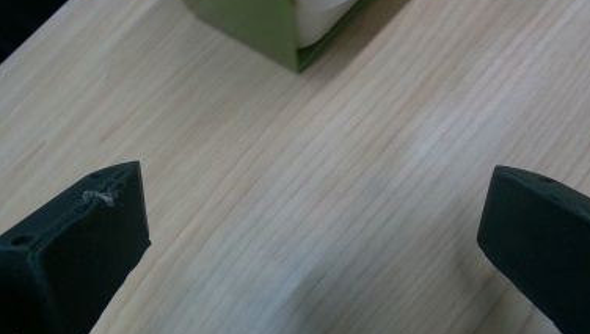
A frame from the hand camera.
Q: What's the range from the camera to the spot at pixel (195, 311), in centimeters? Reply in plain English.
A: That's 13.5cm.
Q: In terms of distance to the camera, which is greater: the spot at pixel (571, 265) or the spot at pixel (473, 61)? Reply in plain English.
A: Probably the spot at pixel (473, 61).
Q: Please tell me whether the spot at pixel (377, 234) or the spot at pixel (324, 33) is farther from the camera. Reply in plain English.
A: The spot at pixel (324, 33) sits farther back.
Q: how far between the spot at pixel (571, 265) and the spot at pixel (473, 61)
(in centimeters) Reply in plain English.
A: It comes to 9.7cm.
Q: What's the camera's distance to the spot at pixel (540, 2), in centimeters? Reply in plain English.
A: 14.1cm from the camera.
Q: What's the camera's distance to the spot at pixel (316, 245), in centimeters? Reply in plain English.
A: Depth: 12.9cm.
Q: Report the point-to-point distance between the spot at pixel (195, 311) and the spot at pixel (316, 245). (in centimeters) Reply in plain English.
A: 5.6cm
